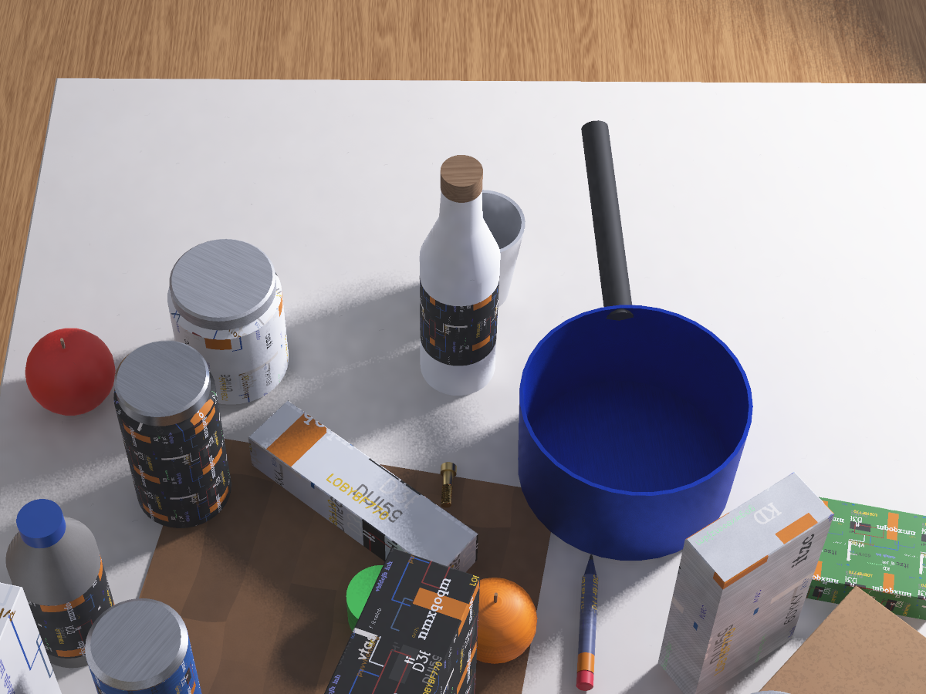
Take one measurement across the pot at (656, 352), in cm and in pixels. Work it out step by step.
Physical span ≈ 14.6 cm
Opposite edges: (554, 327), (745, 374)
Span in pixels = √((745 − 554)² + (374 − 327)²) = 197 px
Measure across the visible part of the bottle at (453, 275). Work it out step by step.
Physical span ≈ 5.8 cm
Opposite edges: (420, 275), (498, 275)
Span in pixels = 498 − 420 = 78 px
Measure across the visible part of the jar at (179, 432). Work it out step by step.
Physical span ≈ 6.9 cm
Opposite edges: (123, 442), (222, 426)
Span in pixels = √((222 − 123)² + (442 − 426)²) = 100 px
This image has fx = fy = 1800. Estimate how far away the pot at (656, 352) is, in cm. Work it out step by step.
Depth = focal length × physical span / span in pixels = 1800 × 14.6 / 197 = 133.4 cm
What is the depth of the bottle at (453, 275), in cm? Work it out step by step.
Depth = focal length × physical span / span in pixels = 1800 × 5.8 / 78 = 133.8 cm
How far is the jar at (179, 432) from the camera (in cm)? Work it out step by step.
Depth = focal length × physical span / span in pixels = 1800 × 6.9 / 100 = 124.2 cm
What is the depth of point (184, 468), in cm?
128.2
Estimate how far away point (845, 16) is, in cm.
278.4
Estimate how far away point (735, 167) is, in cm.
157.9
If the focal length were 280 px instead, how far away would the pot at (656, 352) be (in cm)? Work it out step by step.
Depth = focal length × physical span / span in pixels = 280 × 14.6 / 197 = 20.8 cm
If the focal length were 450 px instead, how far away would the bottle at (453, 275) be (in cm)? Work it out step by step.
Depth = focal length × physical span / span in pixels = 450 × 5.8 / 78 = 33.5 cm
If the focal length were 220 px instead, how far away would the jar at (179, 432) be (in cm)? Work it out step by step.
Depth = focal length × physical span / span in pixels = 220 × 6.9 / 100 = 15.2 cm
